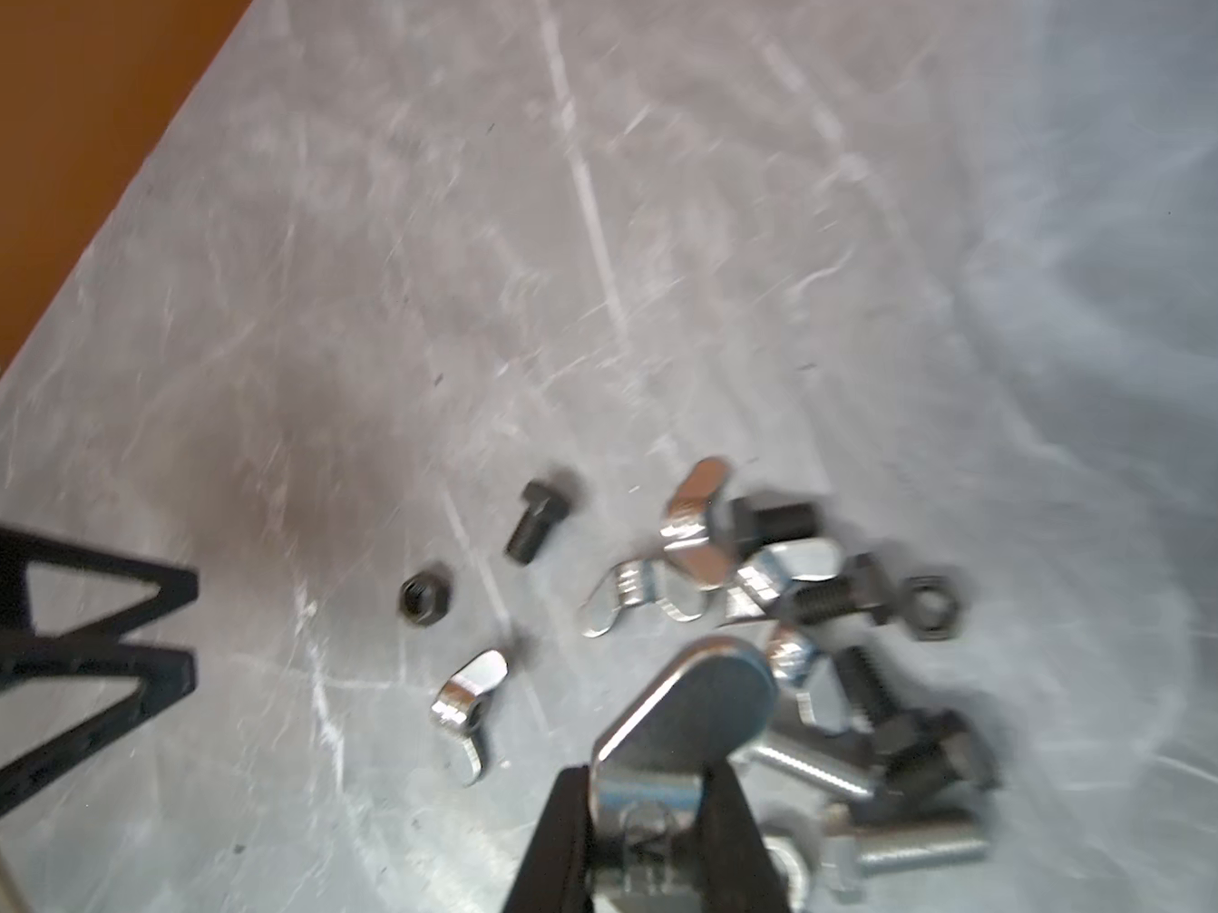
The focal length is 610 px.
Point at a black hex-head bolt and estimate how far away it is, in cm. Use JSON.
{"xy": [547, 506], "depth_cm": 26.7}
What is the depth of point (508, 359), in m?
0.323
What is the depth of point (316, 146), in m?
0.436
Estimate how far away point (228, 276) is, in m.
0.424
